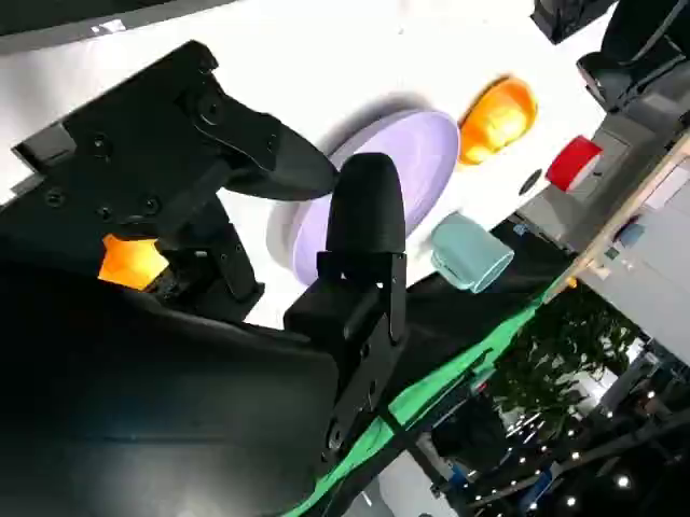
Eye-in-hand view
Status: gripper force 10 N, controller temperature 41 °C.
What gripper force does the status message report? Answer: The status message reports a gripper force of 10 N.
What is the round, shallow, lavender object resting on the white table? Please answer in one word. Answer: Plate
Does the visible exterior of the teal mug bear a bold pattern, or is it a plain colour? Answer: The visible exterior of the teal mug is a plain colour with no bold pattern.
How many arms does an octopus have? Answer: An octopus has eight arms.
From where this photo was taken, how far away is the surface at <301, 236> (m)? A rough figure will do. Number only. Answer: 0.3
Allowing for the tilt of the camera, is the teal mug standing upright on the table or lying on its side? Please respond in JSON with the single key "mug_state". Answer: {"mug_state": "upright"}
